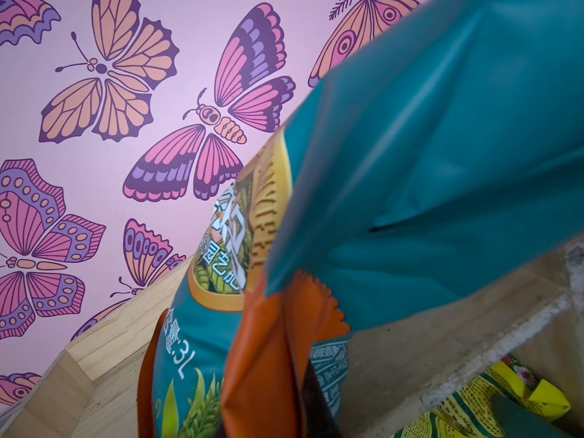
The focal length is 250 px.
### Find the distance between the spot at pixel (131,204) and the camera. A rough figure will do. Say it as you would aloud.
Four hundred fifteen millimetres.

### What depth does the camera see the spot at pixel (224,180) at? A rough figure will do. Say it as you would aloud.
Four hundred forty millimetres.

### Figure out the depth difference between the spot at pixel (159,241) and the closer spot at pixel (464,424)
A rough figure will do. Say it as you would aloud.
Two hundred thirty-one millimetres.

